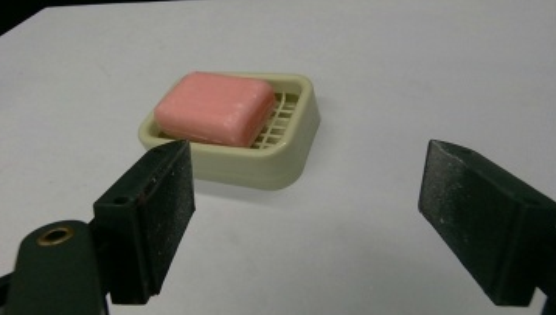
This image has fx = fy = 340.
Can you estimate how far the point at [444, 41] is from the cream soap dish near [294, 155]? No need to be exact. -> 19 cm
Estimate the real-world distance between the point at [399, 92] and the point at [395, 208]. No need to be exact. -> 11 cm
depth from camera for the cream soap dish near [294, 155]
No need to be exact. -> 22 cm
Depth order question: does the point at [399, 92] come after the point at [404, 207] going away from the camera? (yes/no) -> Yes
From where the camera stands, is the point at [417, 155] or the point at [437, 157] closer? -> The point at [437, 157]
